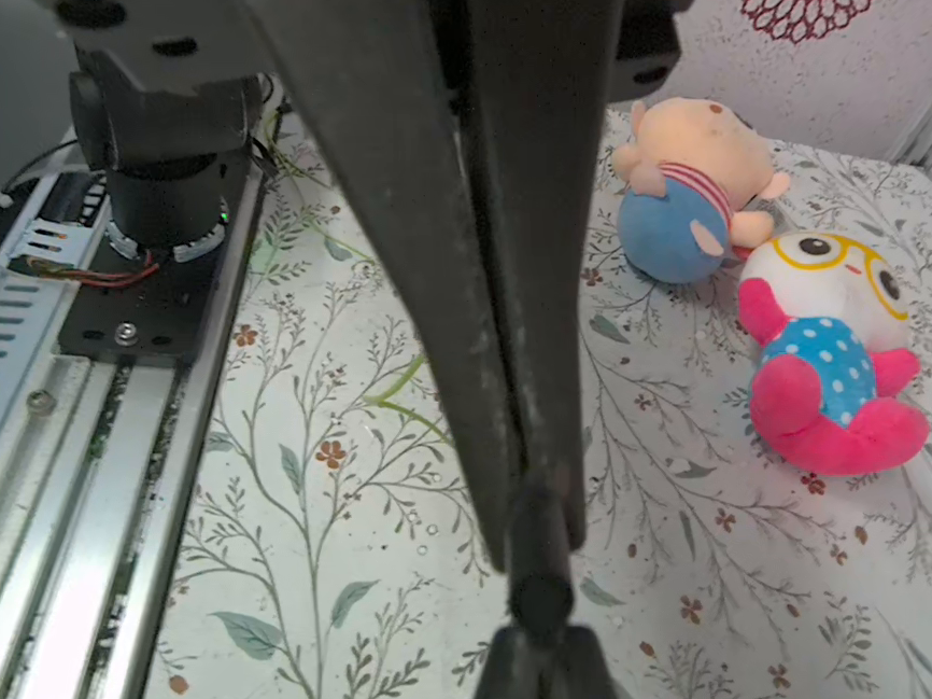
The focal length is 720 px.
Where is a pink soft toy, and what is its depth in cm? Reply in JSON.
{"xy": [823, 315], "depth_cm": 51.1}
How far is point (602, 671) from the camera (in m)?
0.084
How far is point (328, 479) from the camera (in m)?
0.397
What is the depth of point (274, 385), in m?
0.427
